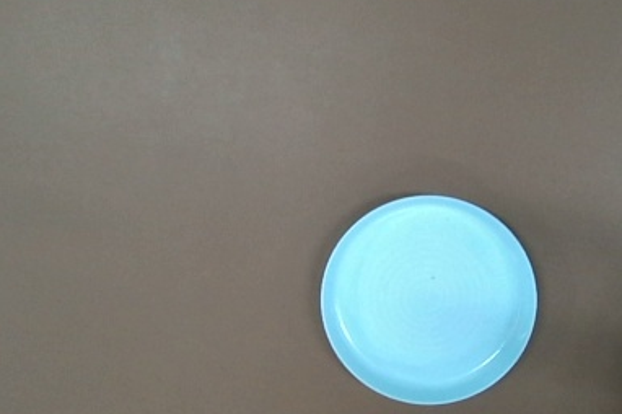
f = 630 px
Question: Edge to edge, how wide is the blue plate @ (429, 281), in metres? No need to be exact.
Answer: Approximately 0.19 m.

